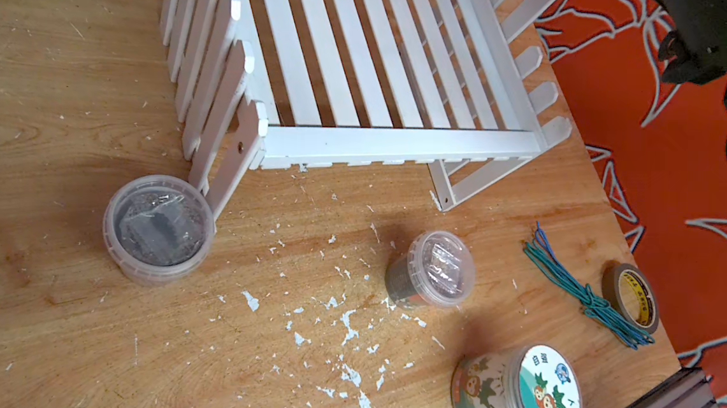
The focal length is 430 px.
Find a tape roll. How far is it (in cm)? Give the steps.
Position in the image: (624, 283)
Edge pixels: (607, 268), (658, 324)
Size in the image = √((658 - 607)² + (324 - 268)²) = 76 px
Physical size ≈ 11.0 cm
Depth = focal length · physical size / size in the image = 430 · 11.0 / 76 = 62.2 cm
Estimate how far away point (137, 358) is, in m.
0.315
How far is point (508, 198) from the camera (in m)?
0.584
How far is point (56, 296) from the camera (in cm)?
30.4
